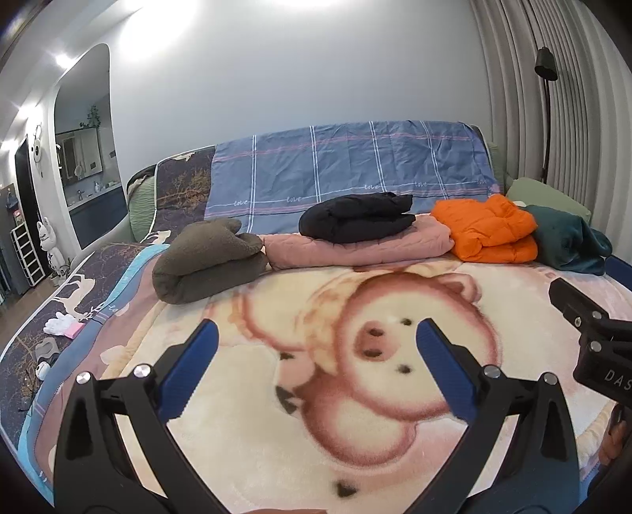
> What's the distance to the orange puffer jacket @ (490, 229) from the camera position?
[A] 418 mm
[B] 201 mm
A
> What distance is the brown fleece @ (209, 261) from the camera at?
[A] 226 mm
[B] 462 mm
B
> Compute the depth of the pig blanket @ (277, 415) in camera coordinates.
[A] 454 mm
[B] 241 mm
B
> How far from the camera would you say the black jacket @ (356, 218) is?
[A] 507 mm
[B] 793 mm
A
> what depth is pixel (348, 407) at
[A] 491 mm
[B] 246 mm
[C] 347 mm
B
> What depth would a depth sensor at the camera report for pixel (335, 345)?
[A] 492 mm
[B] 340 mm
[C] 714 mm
B
